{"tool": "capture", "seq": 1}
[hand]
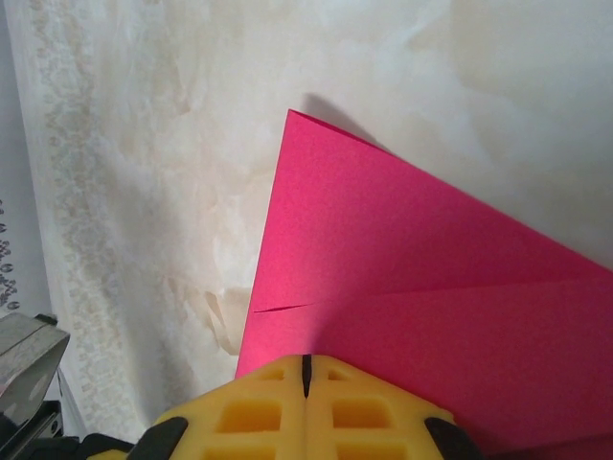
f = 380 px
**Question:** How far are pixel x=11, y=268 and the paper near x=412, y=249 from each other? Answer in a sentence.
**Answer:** distance from pixel x=11, y=268 to the paper near x=412, y=249 is roughly 65.2 cm

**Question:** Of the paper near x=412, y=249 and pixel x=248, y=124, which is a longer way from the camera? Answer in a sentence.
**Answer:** Comparing the paper near x=412, y=249 with pixel x=248, y=124, the object at greater depth is pixel x=248, y=124.

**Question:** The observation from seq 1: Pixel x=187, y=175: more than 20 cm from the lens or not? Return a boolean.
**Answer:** False

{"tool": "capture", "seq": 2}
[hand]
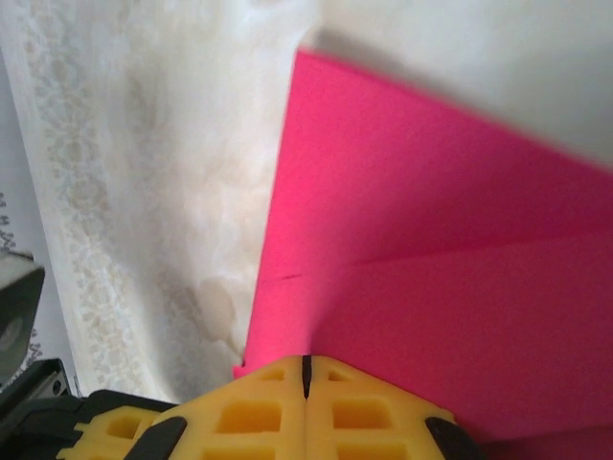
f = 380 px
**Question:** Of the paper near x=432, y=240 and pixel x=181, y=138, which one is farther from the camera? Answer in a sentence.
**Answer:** Comparing the paper near x=432, y=240 and pixel x=181, y=138, the more distant object is pixel x=181, y=138.

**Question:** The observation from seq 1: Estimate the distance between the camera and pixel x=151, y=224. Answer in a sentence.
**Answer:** The photo places pixel x=151, y=224 at a depth of 17.4 cm.

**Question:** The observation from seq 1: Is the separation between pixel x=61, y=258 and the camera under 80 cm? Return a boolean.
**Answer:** True

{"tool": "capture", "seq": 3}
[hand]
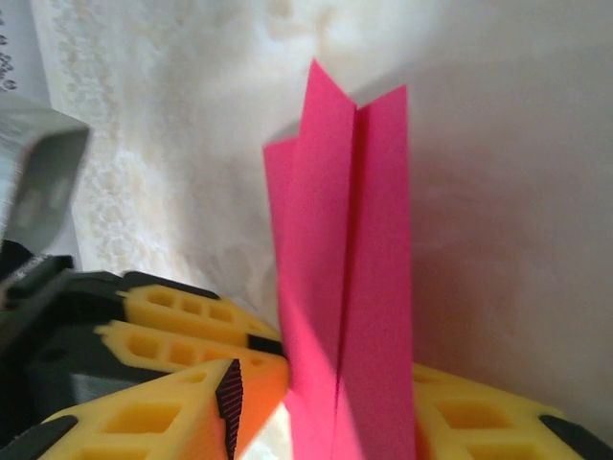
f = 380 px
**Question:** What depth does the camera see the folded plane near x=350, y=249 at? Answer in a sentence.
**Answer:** In this image, the depth of the folded plane near x=350, y=249 is roughly 9.7 cm.

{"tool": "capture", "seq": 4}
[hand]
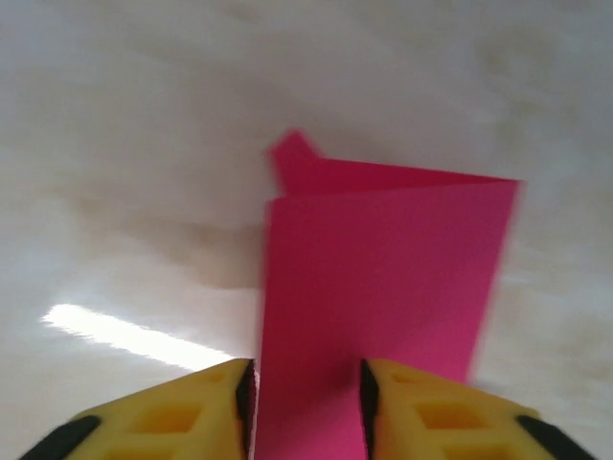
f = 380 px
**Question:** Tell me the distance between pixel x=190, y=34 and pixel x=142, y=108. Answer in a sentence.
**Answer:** The distance separating pixel x=190, y=34 and pixel x=142, y=108 is roughly 2.6 cm.

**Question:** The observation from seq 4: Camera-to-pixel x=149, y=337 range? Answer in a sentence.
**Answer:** In camera coordinates, pixel x=149, y=337 has a depth of 13.1 cm.

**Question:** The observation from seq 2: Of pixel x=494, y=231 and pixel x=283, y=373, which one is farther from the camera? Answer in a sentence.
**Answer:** Between pixel x=283, y=373 and pixel x=494, y=231, the object deeper in the scene is pixel x=283, y=373.

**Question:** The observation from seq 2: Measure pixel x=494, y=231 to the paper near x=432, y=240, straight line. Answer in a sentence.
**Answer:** A straight line from pixel x=494, y=231 to the paper near x=432, y=240 would be 1.0 cm long.

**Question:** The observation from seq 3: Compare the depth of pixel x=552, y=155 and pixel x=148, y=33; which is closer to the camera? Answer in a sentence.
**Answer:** Of pixel x=552, y=155 and pixel x=148, y=33, the one in front from the camera's view is pixel x=552, y=155.

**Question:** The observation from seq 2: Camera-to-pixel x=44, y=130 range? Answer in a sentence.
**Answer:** The range from the camera to pixel x=44, y=130 is 34.9 cm.

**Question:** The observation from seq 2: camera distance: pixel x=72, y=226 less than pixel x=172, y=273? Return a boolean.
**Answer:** False

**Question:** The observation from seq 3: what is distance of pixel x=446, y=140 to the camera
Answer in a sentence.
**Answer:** Measured from the camera, pixel x=446, y=140 is 8.1 cm away.

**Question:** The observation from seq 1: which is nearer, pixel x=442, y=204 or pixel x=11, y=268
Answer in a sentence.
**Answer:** In the comparison between pixel x=442, y=204 and pixel x=11, y=268, the closer to the camera is pixel x=442, y=204.

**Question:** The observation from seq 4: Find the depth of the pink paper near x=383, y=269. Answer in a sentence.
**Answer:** Relative to the camera, the pink paper near x=383, y=269 sits at a depth of 9.9 cm.

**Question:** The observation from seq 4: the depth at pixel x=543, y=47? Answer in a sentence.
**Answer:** The distance between the camera and pixel x=543, y=47 comes out to 13.2 cm.

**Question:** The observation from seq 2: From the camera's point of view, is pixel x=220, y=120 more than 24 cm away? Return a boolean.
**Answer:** False

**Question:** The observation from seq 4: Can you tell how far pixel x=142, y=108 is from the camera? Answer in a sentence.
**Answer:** The camera is separated from pixel x=142, y=108 by 11.4 cm.

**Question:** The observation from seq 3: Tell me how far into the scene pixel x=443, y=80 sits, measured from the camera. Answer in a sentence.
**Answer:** In camera coordinates, pixel x=443, y=80 has a depth of 7.9 cm.

